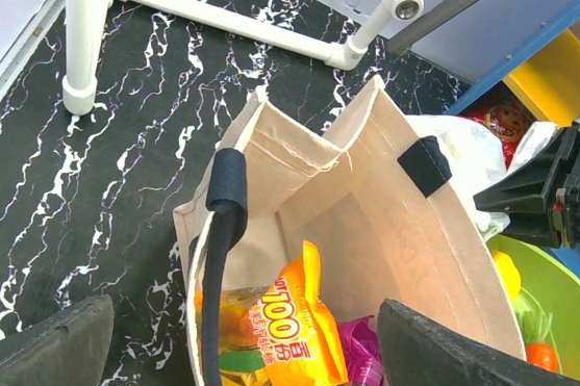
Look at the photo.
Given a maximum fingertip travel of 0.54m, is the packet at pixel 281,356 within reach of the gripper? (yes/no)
Yes.
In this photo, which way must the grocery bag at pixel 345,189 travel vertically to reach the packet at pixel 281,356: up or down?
Down.
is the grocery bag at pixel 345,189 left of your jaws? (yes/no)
No.
